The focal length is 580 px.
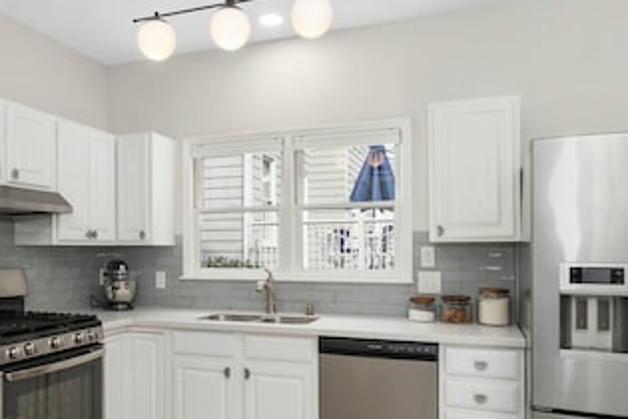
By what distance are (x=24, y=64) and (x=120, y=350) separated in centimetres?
190

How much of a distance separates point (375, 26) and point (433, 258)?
59.3 inches

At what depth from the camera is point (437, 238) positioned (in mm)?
3296

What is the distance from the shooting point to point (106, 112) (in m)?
4.45

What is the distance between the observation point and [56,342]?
2.69m

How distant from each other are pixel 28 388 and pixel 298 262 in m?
1.93

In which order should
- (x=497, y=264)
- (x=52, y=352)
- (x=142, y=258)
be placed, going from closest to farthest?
(x=52, y=352), (x=497, y=264), (x=142, y=258)

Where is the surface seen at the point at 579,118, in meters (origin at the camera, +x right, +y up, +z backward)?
(1.46, 0.49, -3.49)

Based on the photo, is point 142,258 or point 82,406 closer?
point 82,406

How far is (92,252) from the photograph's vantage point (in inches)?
163

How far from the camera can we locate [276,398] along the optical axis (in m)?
3.14

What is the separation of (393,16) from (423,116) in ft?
2.07

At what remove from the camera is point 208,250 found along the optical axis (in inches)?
165

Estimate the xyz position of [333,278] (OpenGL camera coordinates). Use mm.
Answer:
(116, -461, -3807)

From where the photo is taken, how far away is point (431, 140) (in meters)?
3.31

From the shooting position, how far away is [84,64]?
13.8 feet

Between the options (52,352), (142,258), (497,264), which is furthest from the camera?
(142,258)

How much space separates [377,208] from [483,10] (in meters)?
1.31

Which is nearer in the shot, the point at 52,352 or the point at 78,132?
the point at 52,352

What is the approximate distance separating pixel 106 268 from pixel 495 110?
8.99 feet

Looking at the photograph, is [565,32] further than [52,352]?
Yes

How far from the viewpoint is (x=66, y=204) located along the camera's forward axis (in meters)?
3.19

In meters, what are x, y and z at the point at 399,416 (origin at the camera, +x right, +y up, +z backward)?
(0.43, -1.06, -2.95)
